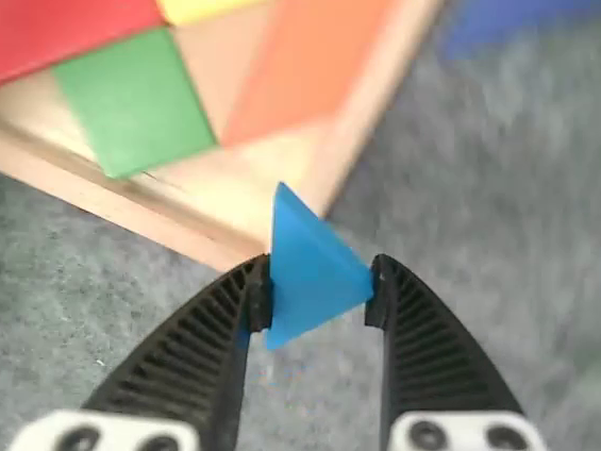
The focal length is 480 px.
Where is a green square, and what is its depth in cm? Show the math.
Position in the image: (130, 92)
Opposite edges: (109, 46), (159, 164)
Apparent span = √((159 − 109)² + (164 − 46)²) = 128 px
Actual span ≈ 3.7 cm
Depth = focal length × actual span / apparent span = 480 × 3.7 / 128 = 13.9 cm
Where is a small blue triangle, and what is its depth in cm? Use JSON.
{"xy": [321, 280], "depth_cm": 11.8}
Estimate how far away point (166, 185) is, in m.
0.16
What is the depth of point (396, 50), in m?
0.14
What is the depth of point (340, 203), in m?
0.16
